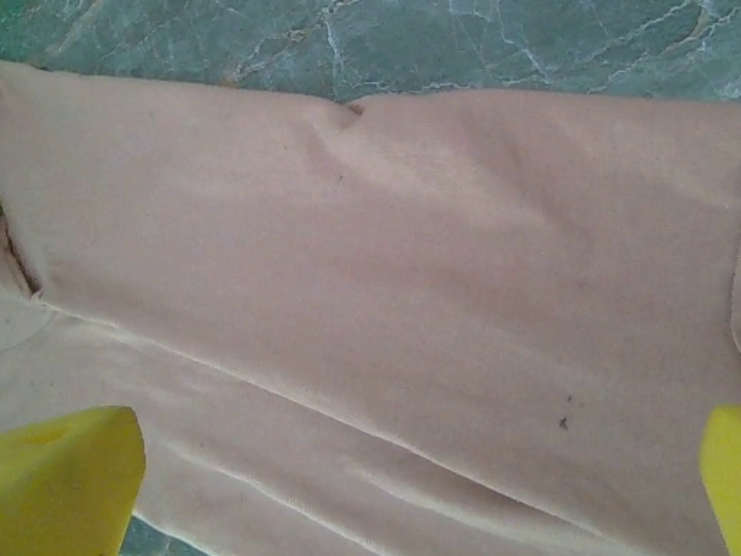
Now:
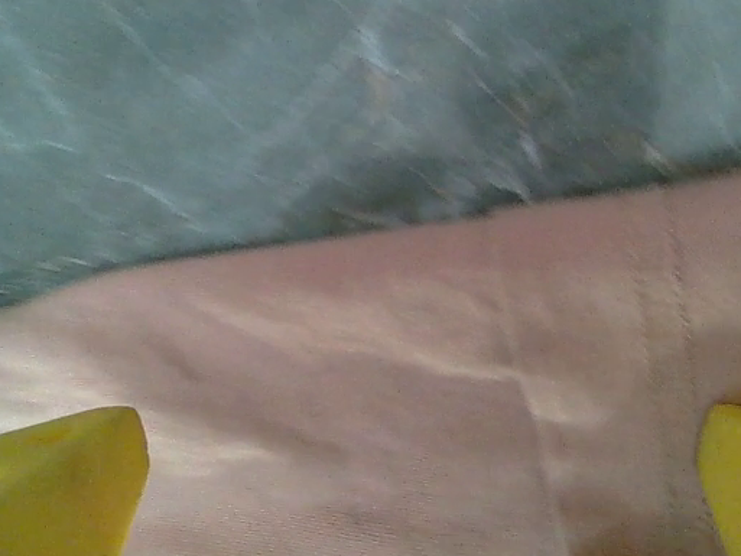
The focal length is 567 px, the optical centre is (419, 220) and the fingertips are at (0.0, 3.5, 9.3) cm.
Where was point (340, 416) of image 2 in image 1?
[599, 213]
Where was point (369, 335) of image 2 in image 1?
[652, 157]
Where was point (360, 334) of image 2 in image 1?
[648, 155]
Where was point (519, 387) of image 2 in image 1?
[740, 212]
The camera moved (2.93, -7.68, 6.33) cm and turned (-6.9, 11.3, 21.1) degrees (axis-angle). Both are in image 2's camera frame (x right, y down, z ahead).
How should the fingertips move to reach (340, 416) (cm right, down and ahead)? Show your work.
Match in image 1: (599, 213)
Lens distortion: small
Without the rotation = (599, 213) rotated by (6.9, -11.3, -21.1) degrees = (459, 104)
Disparity in y = 104 - 416 = -312 px
Pixels from centre = 104 - 220 = -116 px
Depth = (focal length × move down - pixels from centre × move ahead) / disparity = (567 × (-7.68) - (-116) × 6.33) / (-312) = (-4354.56 - (-734.28)) / (-312) = -3620.28 / (-312) = 11.6 cm
Right of the camera = (x - centre x) × depth / focal length = (340 - 419) × 11.6 / 567 = -1.6 cm
Down from the camera = (y - centre y) × depth / focal length = (416 - 220) × 11.6 / 567 = 4.0 cm
Offset = (right, down, depth) - fingertips = (-1.6, 4.0, 11.6) - (0.0, 3.5, 9.3) = (-1.6, 0.5, 2.3) cm
Is that point where the fingertips would close? no
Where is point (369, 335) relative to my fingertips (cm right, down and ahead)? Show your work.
Match in image 1: (652, 157)
Lens distortion: small
Without the rotation = (652, 157) rotated by (6.9, -11.3, -21.1) degrees = (488, 35)
Disparity in y = 35 - 335 = -300 px
Pixels from centre = 35 - 220 = -185 px
Depth = (focal length × move down - pixels from centre × move ahead) / disparity = (567 × (-7.68) - (-185) × 6.33) / (-300) = (-4354.56 - (-1171.05)) / (-300) = -3183.51 / (-300) = 10.6 cm
Right of the camera = (x - centre x) × depth / focal length = (369 - 419) × 10.6 / 567 = -0.9 cm
Down from the camera = (y - centre y) × depth / focal length = (335 - 220) × 10.6 / 567 = 2.1 cm
Offset = (right, down, depth) - fingertips = (-0.9, 2.1, 10.6) - (0.0, 3.5, 9.3) = (-0.9, -1.4, 1.3) cm
Is that point where the fingertips would close? no
